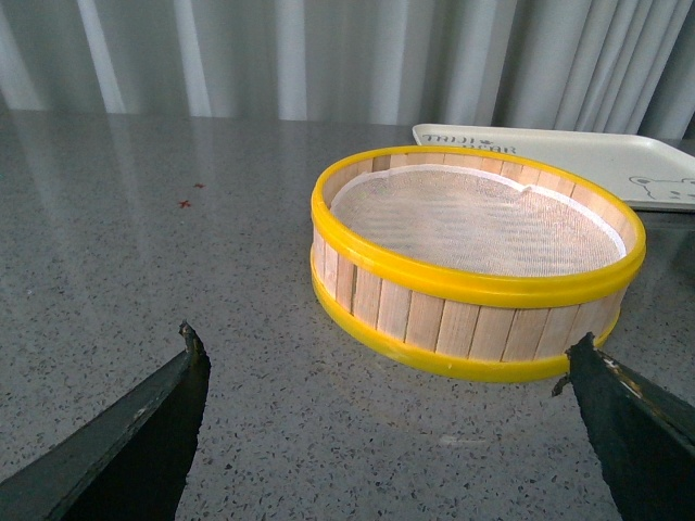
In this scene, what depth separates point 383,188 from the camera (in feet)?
1.23

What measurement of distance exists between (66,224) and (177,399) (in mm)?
372

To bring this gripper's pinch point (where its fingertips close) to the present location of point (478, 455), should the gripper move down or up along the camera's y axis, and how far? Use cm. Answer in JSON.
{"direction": "down", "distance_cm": 6.6}

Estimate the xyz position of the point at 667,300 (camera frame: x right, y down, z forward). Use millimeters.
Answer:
(238, 25, 319)

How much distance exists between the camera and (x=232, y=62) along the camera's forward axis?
2.218 ft

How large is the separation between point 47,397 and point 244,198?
26.7 centimetres

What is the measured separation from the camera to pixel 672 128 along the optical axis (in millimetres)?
725

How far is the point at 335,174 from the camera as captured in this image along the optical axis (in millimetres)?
327

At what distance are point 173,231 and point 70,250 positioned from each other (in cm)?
7.9

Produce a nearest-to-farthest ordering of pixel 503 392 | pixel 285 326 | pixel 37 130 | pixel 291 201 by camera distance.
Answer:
pixel 503 392
pixel 285 326
pixel 291 201
pixel 37 130

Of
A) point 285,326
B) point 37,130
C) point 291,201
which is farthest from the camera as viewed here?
point 37,130

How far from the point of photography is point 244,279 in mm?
315

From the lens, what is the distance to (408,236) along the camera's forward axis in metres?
0.32

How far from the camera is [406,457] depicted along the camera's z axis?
7.76 inches

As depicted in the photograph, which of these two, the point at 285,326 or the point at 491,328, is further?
the point at 285,326

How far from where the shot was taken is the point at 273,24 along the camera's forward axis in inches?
25.42

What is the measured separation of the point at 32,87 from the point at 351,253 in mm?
733

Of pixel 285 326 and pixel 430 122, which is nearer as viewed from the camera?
pixel 285 326

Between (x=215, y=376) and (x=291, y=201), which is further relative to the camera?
(x=291, y=201)

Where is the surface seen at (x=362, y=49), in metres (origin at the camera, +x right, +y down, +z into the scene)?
(0.024, -0.338, 0.670)

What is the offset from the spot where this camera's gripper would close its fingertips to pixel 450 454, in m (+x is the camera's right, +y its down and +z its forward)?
(0.039, 0.065, 0.098)

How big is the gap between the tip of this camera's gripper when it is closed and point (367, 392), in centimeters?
13.5

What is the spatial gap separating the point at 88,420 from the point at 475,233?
27.1 cm

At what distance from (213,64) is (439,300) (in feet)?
2.00

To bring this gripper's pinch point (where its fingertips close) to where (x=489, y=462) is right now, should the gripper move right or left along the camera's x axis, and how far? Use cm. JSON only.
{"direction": "right", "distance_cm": 5.6}

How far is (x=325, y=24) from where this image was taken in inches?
25.38

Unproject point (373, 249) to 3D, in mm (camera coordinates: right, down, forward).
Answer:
(14, -9, 229)
